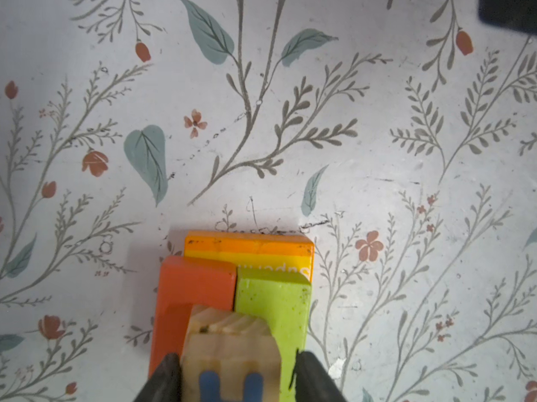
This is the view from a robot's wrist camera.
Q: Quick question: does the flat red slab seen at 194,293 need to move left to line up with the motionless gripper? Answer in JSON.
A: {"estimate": false}
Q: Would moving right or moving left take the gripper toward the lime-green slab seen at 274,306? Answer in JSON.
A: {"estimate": "right"}
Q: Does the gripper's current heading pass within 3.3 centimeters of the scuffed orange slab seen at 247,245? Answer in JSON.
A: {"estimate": true}
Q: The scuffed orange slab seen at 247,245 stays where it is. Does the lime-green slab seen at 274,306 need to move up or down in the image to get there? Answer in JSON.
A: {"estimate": "up"}
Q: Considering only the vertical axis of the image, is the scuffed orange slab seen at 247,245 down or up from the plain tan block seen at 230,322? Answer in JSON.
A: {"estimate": "up"}
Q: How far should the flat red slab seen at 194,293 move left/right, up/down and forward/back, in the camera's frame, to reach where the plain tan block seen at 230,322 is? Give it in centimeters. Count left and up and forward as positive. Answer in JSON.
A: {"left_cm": -1.4, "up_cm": -0.7, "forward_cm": -0.9}
